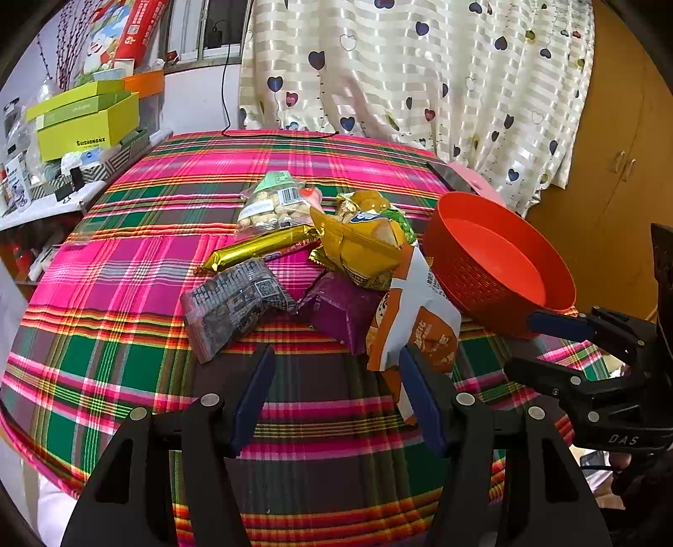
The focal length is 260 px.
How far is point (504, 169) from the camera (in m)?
0.76
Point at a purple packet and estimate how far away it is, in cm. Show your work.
Location: (335, 306)
Edges: (329, 335), (352, 282)
Size in pixels = √((352 − 329)² + (335 − 282)²) = 58 px
Actual size ≈ 4.3 cm
Distance from the camera = focal length × actual size ÷ size in pixels = 260 × 4.3 ÷ 58 = 19.3 cm
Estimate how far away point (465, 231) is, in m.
0.34
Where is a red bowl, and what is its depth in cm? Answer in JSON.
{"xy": [494, 264], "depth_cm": 29.5}
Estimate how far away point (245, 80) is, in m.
0.54
